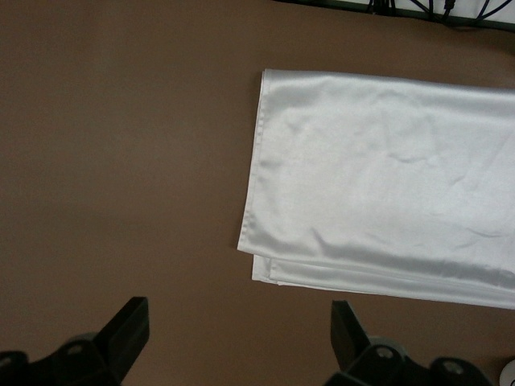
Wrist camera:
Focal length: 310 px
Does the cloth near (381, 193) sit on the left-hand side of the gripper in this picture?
No
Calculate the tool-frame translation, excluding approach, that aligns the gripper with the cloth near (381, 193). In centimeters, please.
Right 21.4 cm; up 3.6 cm
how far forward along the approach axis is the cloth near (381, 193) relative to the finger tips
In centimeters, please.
36.3 cm
